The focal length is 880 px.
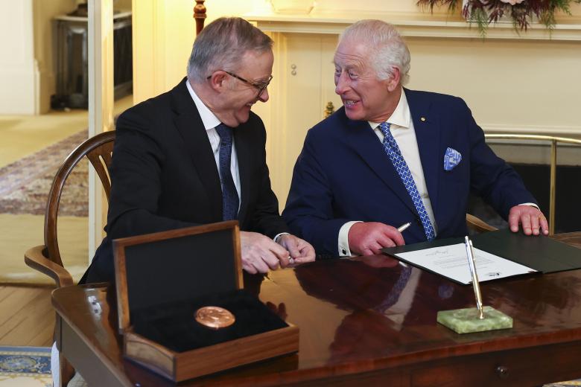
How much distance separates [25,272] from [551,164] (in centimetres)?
291

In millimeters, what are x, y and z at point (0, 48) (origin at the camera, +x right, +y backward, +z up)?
(-2255, -6836, 1126)

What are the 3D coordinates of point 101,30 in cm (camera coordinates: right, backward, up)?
(-95, -445, 83)

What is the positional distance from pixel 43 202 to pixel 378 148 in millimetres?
3833

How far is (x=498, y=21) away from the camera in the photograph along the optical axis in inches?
172

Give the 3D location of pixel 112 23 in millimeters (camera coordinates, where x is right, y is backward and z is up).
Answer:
(-935, -4609, 892)

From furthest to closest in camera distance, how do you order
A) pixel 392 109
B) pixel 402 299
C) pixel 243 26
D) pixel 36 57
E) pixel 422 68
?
1. pixel 36 57
2. pixel 422 68
3. pixel 392 109
4. pixel 243 26
5. pixel 402 299

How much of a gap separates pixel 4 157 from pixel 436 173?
4726 mm

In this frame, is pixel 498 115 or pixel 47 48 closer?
pixel 498 115

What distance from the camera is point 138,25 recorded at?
4.87 meters

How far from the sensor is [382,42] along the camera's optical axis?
2.94 metres

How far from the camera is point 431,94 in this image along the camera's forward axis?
3.12 m

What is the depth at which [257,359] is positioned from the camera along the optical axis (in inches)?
63.1

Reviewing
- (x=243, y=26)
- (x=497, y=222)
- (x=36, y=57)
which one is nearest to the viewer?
(x=243, y=26)

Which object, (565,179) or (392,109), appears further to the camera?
(565,179)

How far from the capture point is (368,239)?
8.38ft

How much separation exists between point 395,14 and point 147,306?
3.21 metres

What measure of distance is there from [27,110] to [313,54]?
11.5 ft

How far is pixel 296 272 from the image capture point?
2.22 metres

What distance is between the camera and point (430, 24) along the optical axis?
173 inches

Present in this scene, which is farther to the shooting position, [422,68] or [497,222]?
[422,68]

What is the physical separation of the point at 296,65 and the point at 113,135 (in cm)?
203

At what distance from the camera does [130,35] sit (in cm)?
498
